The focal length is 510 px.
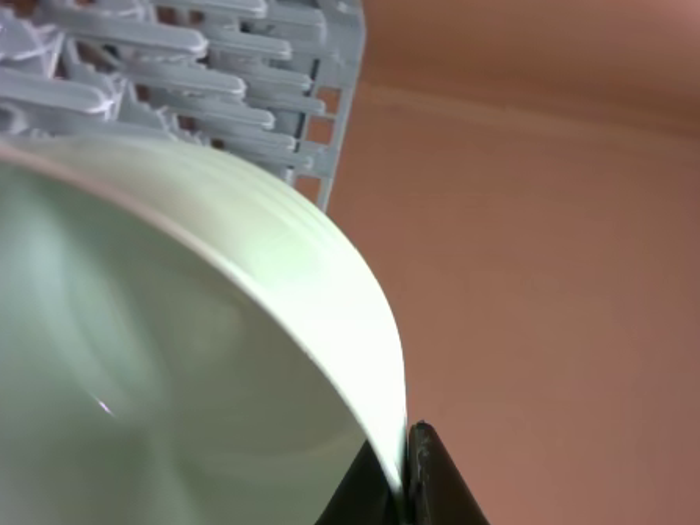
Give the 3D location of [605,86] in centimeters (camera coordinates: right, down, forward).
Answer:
(29.8, -20.5, 56.2)

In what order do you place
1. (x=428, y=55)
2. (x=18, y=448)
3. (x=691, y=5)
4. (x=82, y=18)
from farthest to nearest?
(x=428, y=55) > (x=691, y=5) > (x=82, y=18) > (x=18, y=448)

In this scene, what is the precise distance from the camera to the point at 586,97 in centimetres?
59.6

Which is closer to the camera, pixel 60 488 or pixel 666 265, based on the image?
pixel 60 488

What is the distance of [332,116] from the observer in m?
0.523

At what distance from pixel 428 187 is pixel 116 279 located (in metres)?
0.565

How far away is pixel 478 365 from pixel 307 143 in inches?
13.55

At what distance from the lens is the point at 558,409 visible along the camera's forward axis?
24.07 inches

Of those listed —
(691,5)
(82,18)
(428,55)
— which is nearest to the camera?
(82,18)

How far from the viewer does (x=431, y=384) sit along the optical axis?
25.26 inches

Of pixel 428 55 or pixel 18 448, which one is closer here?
pixel 18 448

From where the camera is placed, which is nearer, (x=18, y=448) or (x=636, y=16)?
(x=18, y=448)

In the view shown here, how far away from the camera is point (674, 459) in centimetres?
58.0

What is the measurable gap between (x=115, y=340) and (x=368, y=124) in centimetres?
58.9

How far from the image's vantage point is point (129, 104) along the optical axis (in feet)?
1.083

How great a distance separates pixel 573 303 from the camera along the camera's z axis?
0.620 meters

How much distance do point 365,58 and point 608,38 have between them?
28.2cm

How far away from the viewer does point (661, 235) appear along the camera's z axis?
0.607 m

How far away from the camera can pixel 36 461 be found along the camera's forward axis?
13.9 centimetres

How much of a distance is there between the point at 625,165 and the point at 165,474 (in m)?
0.654

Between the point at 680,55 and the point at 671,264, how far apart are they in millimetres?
260

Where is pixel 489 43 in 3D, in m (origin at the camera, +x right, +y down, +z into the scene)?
(0.150, -0.236, 0.530)

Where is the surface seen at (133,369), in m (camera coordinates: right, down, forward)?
(-0.059, 0.029, 0.146)
